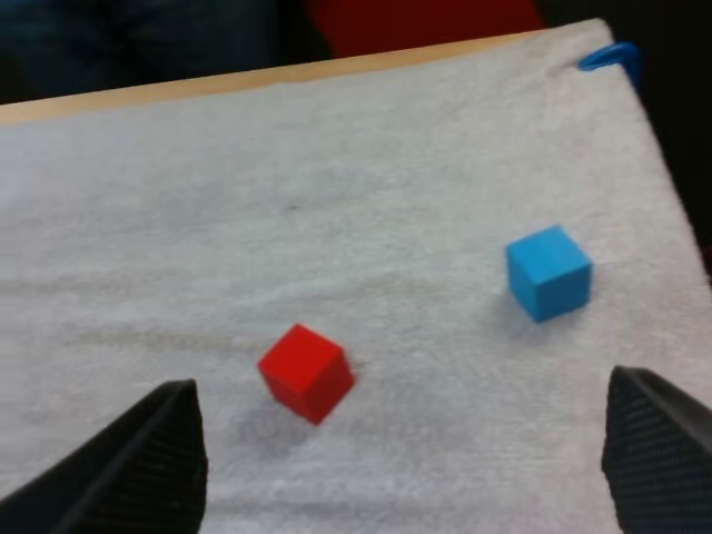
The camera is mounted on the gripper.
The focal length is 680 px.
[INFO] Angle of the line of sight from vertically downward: 44 degrees
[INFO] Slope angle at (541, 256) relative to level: 1 degree
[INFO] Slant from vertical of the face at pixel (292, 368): 88 degrees
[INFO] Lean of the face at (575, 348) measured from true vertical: 90 degrees
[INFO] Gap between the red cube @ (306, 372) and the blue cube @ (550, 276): 0.113 m
